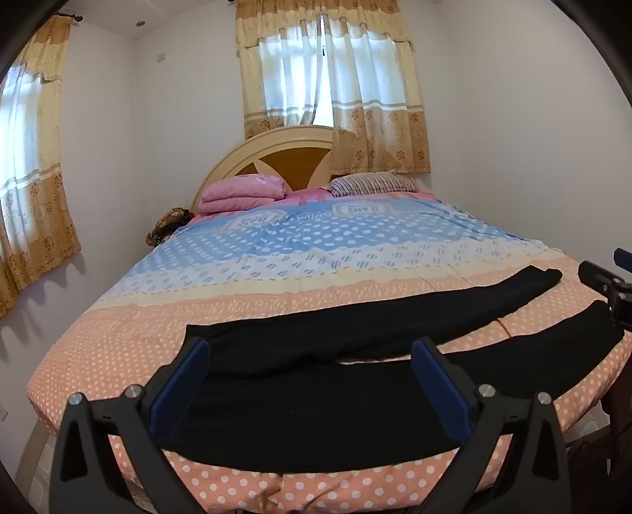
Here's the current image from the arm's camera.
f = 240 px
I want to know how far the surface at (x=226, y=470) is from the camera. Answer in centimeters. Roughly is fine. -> 20
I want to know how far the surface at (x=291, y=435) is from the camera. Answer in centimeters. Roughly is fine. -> 23
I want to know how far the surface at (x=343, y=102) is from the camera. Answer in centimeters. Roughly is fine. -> 155
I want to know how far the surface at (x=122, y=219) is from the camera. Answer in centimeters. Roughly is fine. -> 154
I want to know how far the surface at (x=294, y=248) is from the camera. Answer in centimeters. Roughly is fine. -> 78
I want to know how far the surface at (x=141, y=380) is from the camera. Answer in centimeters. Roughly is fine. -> 32
